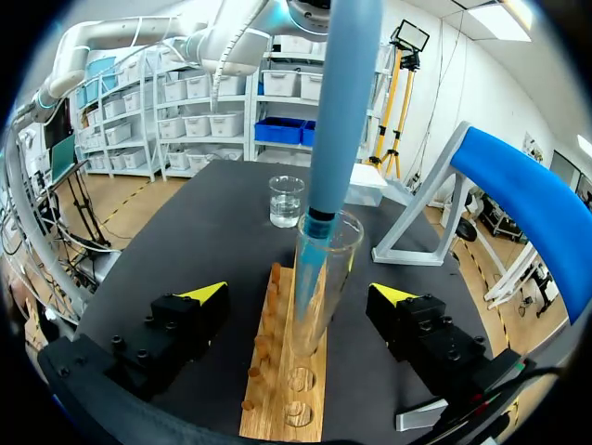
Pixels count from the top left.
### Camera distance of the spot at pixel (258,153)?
1.96 m

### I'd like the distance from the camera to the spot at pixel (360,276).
0.30 m

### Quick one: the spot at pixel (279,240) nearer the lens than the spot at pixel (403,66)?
yep

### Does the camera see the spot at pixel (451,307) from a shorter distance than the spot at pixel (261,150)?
yep

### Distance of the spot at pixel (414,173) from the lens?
2.18 m

